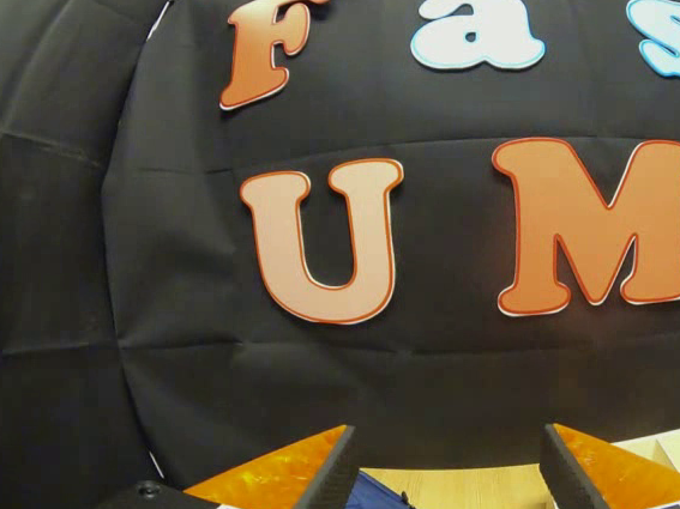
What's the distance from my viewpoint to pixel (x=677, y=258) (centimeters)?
Roughly 52.1 cm from the viewpoint.
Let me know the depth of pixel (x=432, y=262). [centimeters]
I'd estimate 70.8 cm.
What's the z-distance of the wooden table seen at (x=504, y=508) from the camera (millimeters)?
It's 546 mm away.
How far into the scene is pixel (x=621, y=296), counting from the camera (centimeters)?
About 57.0 cm.
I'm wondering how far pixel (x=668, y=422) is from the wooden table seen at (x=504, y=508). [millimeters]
That's roughly 422 mm.
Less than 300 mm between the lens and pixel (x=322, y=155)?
no
